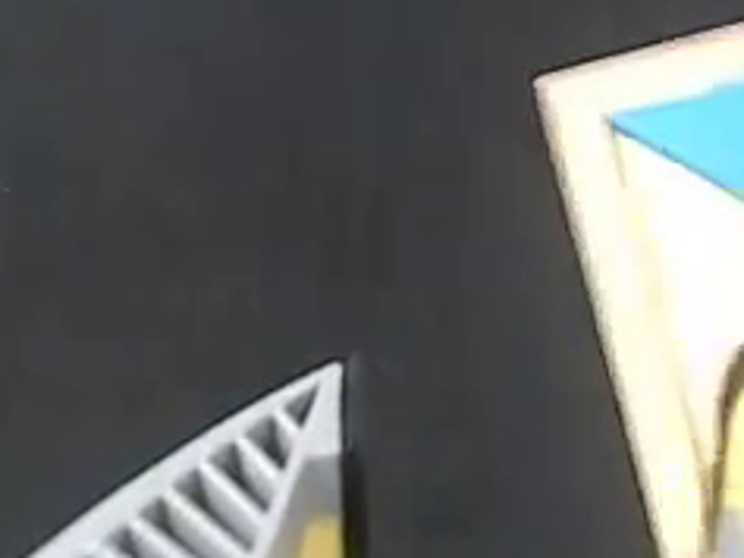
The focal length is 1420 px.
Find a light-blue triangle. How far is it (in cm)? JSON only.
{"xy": [729, 133], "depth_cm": 30.3}
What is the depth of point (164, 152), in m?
0.321
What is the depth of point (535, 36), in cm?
31.7
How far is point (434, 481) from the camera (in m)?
0.300
